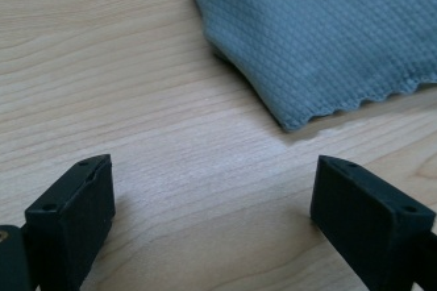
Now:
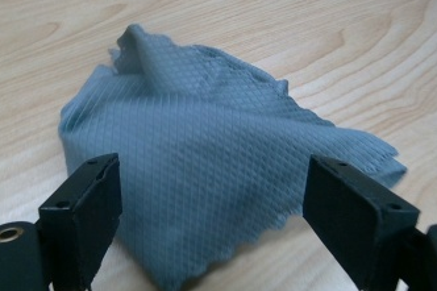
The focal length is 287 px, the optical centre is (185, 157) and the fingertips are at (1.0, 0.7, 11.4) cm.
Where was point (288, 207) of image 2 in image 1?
[420, 73]
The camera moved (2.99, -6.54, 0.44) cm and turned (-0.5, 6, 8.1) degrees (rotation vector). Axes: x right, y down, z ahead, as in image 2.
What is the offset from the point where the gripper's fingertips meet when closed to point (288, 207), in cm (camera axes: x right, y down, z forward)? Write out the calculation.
Match in image 1: (420, 73)
Lens distortion: small
Corrected for the turn = (420, 73) rotated by (0.5, -6, -8.1) degrees = (361, 48)
Parallax in y = 48 − 207 = -159 px
Pixels from centre = 48 − 157 = -109 px
Depth = (focal length × move down − pixels from centre × move ahead) / parallax = (287 × (-6.54) − (-109) × 0.44) / (-159) = (-1876.98 − (-47.96)) / (-159) = -1829.02 / (-159) = 11.5 cm
Right of the camera = (x − centre x) × depth / focal length = (288 − 185) × 11.5 / 287 = 4.1 cm
Down from the camera = (y − centre y) × depth / focal length = (207 − 157) × 11.5 / 287 = 2.0 cm
From the fingertips = (right, down, depth) − fingertips = (4.1, 2.0, 11.5) − (1.0, 0.7, 11.4) = (3.1, 1.3, 0.1) cm
Is that point where the fingertips would close? maybe
